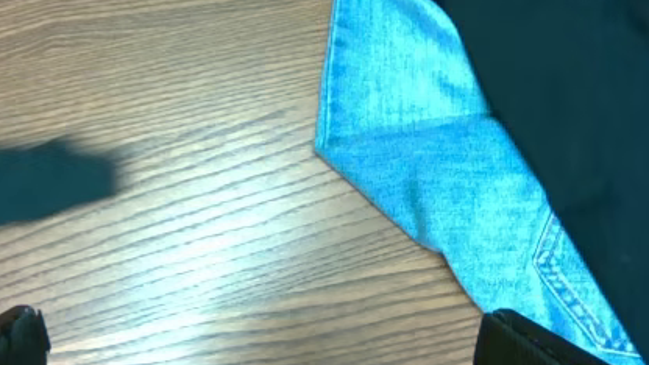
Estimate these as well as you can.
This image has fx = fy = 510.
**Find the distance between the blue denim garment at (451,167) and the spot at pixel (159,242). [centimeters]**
19.5

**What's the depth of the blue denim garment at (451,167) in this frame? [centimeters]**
33.7

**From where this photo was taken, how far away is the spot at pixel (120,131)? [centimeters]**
33.2

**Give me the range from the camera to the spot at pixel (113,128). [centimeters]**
33.1

